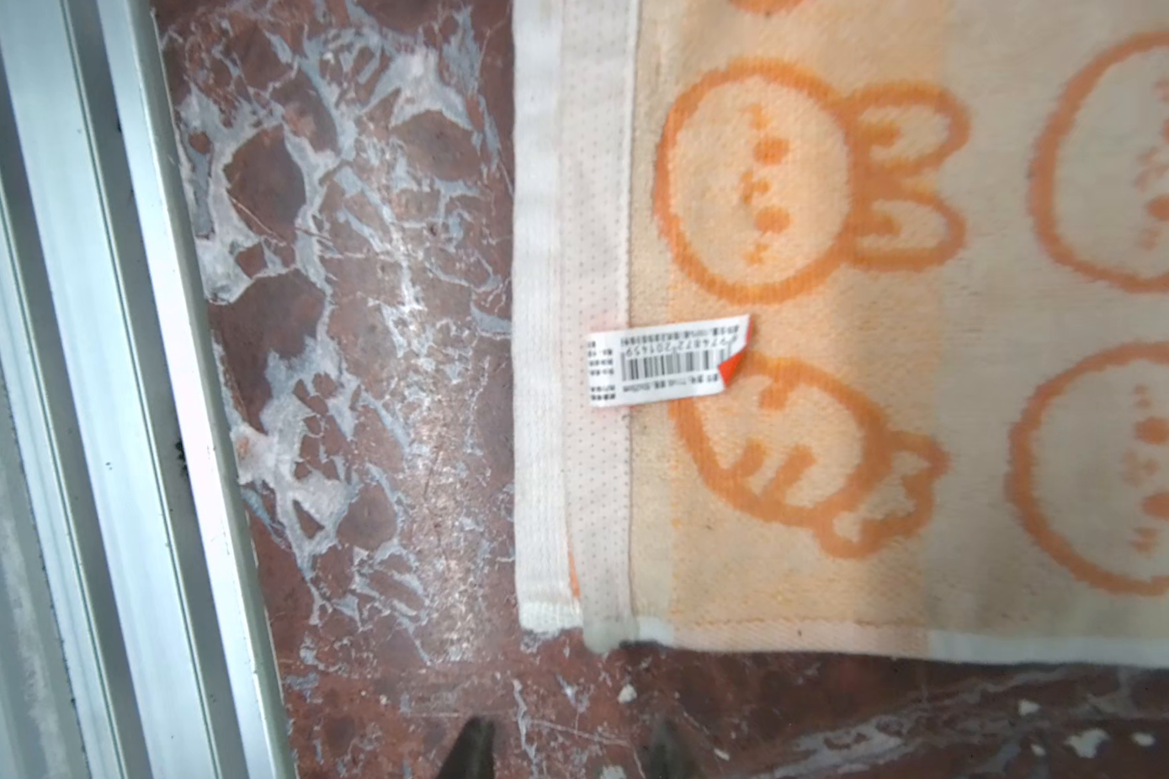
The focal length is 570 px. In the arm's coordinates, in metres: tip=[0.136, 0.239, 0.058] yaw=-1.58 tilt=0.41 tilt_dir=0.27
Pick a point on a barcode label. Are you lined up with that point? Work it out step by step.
Barcode label: pixel (669, 357)
Where the gripper would land: (581, 613)
Gap right in the image ≈ 0.021 m
Gap up in the image ≈ 0.061 m
Image right, in the arm's axes = (cos(yaw), sin(yaw)) = (cos(-1.58), sin(-1.58)) = (-0.009, -1.000)
Image up, in the arm's axes = (-sin(yaw), cos(yaw)) = (1.000, -0.009)
Move = gap right × image right + gap up × image up = 0.021 × (-0.009, -1.000) + 0.061 × (1.000, -0.009) = (0.061, -0.022) m
Goal = tip + move = (0.136, 0.239) + (0.061, -0.022) = (0.197, 0.217) m
Distance to move = √(0.061² + (-0.022)²) = 0.065 m
Lined up (within 0.02 m)? 0.065 ≥ 0.02, so no
